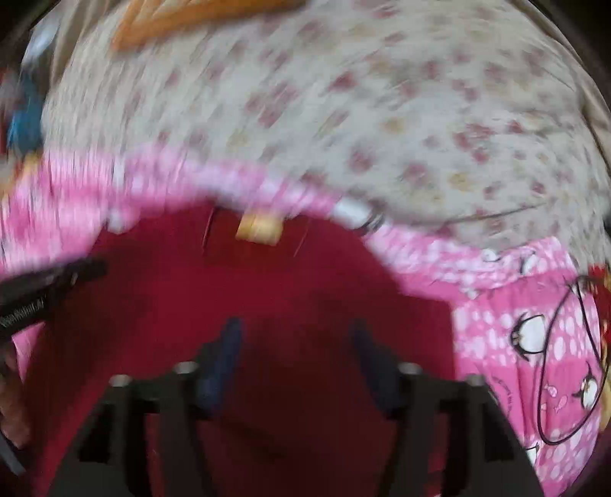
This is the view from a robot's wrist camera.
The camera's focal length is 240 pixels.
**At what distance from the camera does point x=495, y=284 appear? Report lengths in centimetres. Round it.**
19 centimeters

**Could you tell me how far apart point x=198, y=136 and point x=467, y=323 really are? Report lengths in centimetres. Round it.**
37 centimeters

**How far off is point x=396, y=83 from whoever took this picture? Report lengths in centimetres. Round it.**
20 centimeters

